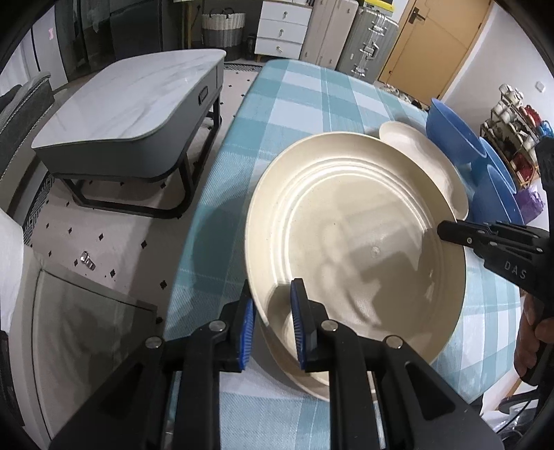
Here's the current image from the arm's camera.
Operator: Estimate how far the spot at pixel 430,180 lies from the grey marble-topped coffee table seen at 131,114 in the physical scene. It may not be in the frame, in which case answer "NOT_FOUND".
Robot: 56.7 cm
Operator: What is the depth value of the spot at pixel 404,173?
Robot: 17.0 cm
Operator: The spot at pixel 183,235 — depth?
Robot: 61.5 cm
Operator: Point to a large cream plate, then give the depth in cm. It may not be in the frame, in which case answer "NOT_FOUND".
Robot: 356,242, 15.9 cm
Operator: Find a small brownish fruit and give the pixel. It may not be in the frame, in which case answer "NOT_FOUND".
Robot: NOT_FOUND
